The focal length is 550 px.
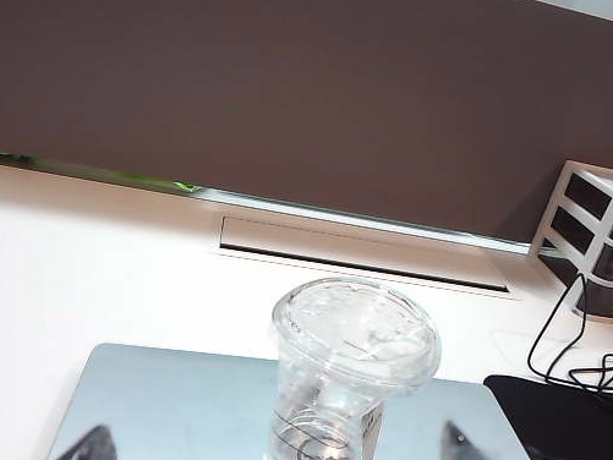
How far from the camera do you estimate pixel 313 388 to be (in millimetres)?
270

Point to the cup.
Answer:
[350,382]

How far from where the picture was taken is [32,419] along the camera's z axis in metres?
0.373

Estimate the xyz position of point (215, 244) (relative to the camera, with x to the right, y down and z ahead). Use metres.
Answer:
(-0.105, 0.016, 0.652)

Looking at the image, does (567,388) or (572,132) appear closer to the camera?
(567,388)

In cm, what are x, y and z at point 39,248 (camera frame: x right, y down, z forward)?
(-26.2, 1.9, 56.1)

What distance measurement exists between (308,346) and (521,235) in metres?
0.630

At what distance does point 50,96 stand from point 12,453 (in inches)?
18.54

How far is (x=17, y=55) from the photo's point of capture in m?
0.664

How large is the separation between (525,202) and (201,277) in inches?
18.87

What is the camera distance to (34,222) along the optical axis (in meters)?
0.607

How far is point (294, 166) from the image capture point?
29.31 inches

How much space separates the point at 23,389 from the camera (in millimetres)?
393

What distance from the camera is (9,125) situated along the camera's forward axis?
27.60 inches

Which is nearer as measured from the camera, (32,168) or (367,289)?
(367,289)

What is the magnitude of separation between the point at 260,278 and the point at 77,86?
32.9cm

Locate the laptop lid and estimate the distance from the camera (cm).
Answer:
(160, 419), 36.9 cm

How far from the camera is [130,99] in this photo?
0.694 meters

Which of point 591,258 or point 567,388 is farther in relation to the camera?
point 591,258
